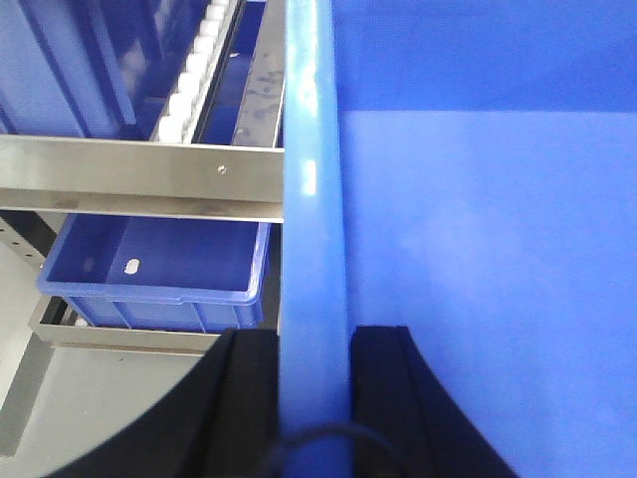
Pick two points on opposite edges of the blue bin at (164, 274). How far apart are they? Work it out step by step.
Physical span ≈ 37.0 cm
Edge pixels: (42, 268), (262, 279)
Span in pixels = sqrt((262 - 42)^2 + (279 - 268)^2) = 220 px
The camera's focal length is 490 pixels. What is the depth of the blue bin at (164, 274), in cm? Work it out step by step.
Depth = focal length * physical span / span in pixels = 490 * 37.0 / 220 = 82.4 cm
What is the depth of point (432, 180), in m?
0.306
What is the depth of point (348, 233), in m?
0.302
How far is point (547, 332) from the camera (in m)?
0.273
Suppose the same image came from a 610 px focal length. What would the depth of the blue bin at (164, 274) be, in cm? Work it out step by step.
Depth = focal length * physical span / span in pixels = 610 * 37.0 / 220 = 102.6 cm
